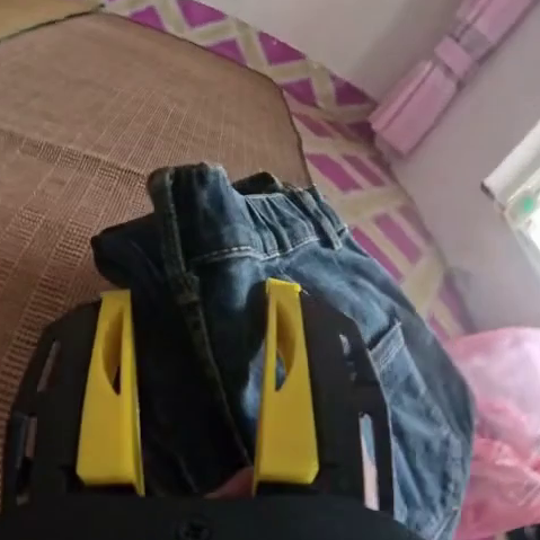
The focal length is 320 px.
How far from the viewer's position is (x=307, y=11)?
157.3cm

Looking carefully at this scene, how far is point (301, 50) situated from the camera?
171.9cm

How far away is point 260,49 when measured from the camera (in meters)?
1.692

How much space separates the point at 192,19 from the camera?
4.996 feet
